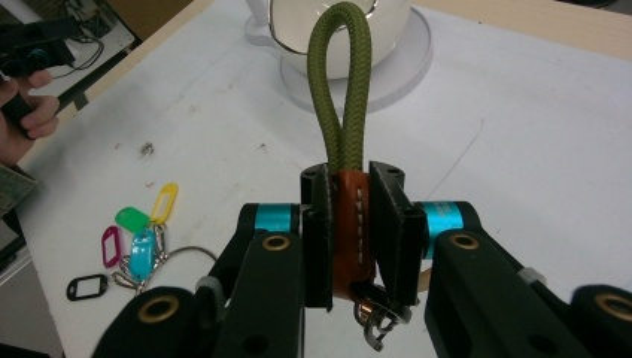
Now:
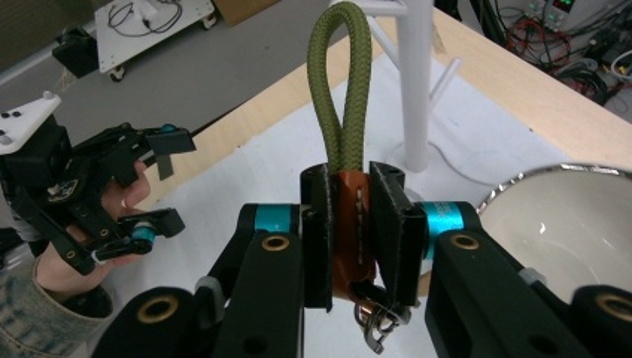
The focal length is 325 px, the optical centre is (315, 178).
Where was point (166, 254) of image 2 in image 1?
[83, 145]
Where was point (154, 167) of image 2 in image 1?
[70, 106]
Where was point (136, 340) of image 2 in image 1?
on the gripper
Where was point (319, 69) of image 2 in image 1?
moved
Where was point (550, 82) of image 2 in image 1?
out of view
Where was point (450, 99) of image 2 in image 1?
out of view
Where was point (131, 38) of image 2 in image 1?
[56, 78]
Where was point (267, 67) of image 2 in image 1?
hidden
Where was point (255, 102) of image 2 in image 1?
[151, 38]
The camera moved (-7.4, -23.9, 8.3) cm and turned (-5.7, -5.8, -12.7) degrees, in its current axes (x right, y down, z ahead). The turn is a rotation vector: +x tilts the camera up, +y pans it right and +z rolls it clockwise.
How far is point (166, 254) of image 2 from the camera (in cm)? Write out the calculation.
Same point in image 1: (83, 145)
Lens distortion: small
Corrected for the turn = (83, 145) rotated by (5.7, 5.8, 12.7) degrees = (140, 70)
Parallax in y = 70 - 254 = -184 px
Pixels from centre = 70 - 178 = -108 px
Depth = (focal length * move down - pixels from centre * move ahead) / parallax = (325 * (-23.9) - (-108) * 8.3) / (-184) = (-7767.5 - (-896.4)) / (-184) = -6871.1 / (-184) = 37.3 cm
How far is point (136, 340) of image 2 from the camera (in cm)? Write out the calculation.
Same point in image 1: it moves with the camera, so can't triangulate
Estimated depth: about 4.8 cm
